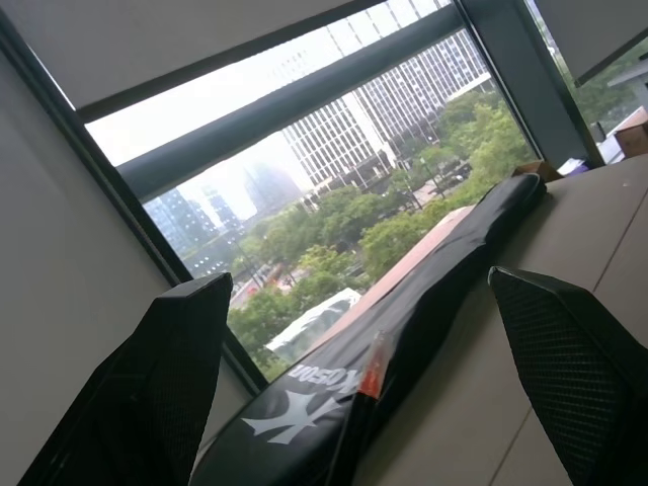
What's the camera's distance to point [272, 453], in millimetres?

Around 331 mm.

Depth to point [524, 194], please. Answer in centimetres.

Around 51.9 cm.

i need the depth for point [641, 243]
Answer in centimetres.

Around 34.6 cm.

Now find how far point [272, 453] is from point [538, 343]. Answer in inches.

Around 12.0 in.

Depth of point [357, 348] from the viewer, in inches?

Around 16.1 in.

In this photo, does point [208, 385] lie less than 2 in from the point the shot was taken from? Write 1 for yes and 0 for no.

0

